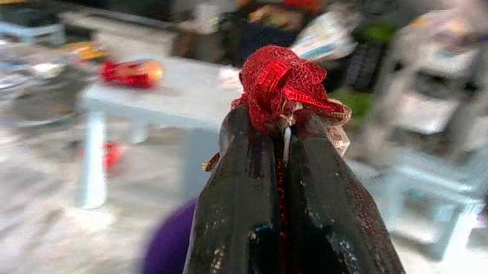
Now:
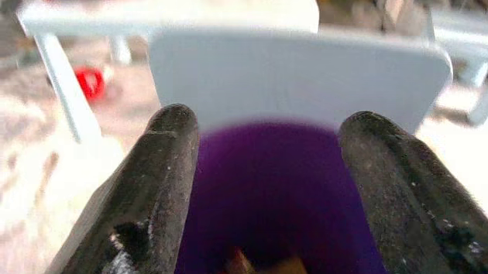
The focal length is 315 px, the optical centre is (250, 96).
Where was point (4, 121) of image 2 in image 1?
[18, 173]
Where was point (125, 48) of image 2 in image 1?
[142, 130]
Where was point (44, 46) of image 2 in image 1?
[92, 120]
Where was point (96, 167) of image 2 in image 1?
[89, 231]
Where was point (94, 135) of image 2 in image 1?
[96, 201]
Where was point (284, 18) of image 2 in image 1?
hidden
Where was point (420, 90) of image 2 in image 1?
hidden
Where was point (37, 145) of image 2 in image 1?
[42, 201]
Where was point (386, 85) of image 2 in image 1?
hidden
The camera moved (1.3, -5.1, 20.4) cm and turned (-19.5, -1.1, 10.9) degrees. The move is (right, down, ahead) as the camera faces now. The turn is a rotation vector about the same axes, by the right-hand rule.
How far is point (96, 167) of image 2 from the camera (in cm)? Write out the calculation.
In image 1: (89, 231)
Lens distortion: small
Without the rotation = (89, 231) rotated by (19.5, 1.1, -10.9) degrees = (127, 140)
Parallax in x = 127 − 96 = 31 px
Pixels from centre = 127 − 250 = -123 px
Depth = (focal length × move right − pixels from centre × move ahead) / parallax = (315 × 1.3 − (-123) × 20.4) / 31 = (409.5 − (-2509.2)) / 31 = 2918.7 / 31 = 94.2 cm
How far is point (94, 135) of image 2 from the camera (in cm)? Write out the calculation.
In image 1: (96, 201)
Lens distortion: small
Without the rotation = (96, 201) rotated by (19.5, 1.1, -10.9) degrees = (124, 115)
Parallax in x = 124 − 94 = 30 px
Pixels from centre = 124 − 250 = -126 px
Depth = (focal length × move right − pixels from centre × move ahead) / parallax = (315 × 1.3 − (-126) × 20.4) / 30 = (409.5 − (-2570.4)) / 30 = 2979.9 / 30 = 99.3 cm
